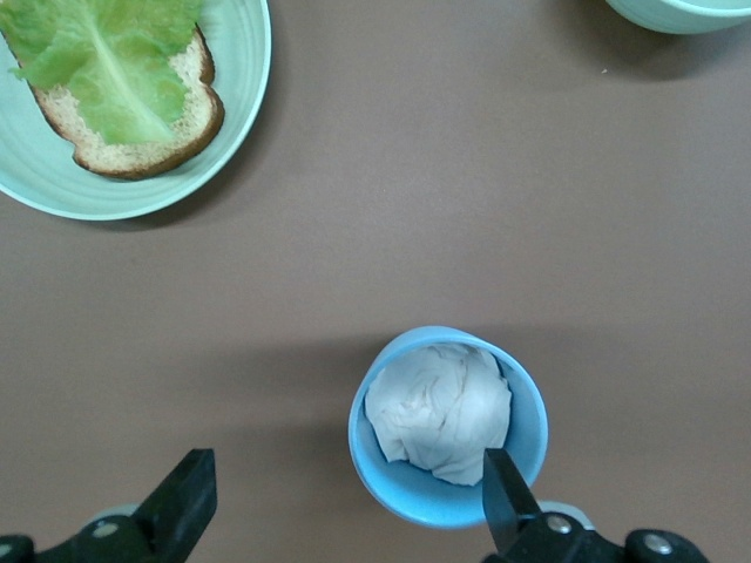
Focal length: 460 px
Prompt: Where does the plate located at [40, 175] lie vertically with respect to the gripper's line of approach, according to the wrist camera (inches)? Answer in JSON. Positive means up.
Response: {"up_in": 4.7}

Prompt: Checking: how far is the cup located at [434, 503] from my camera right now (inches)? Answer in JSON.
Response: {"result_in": 7.8}

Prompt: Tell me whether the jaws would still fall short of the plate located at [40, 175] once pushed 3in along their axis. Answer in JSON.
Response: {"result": true}

